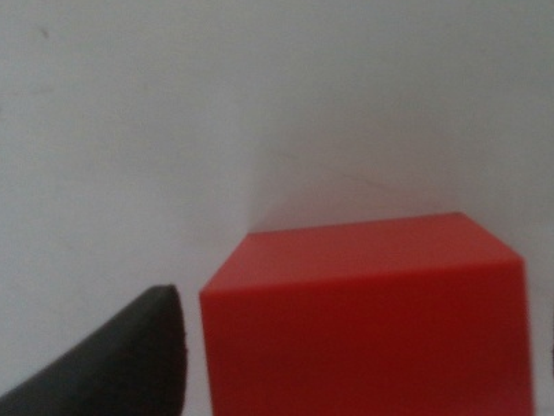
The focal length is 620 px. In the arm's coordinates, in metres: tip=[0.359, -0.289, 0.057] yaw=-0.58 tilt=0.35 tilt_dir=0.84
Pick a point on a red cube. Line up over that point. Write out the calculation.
Red cube: at (362, 327)
Going straight down, the gripper lands at: (382, 321)
Error right in the picture ≈ -0.005 m
Error up in the picture ≈ 0.004 m
Picture right, in the arm's axes = (cos(yaw), sin(yaw)) = (cos(-0.58), sin(-0.58)) = (0.836, -0.548)
Picture up, in the arm's axes = (-sin(yaw), cos(yaw)) = (0.548, 0.836)
Move = error right * picture right + error up * picture up = -0.005 * (0.836, -0.548) + 0.004 * (0.548, 0.836) = (-0.002, 0.006) m
Target = tip + move = (0.359, -0.289) + (-0.002, 0.006) = (0.357, -0.283) m
Distance to move = sqrt((-0.002)^2 + 0.006^2) = 0.006 m
Lined up before the move (within 0.02 m)? 0.006 < 0.02, so yes
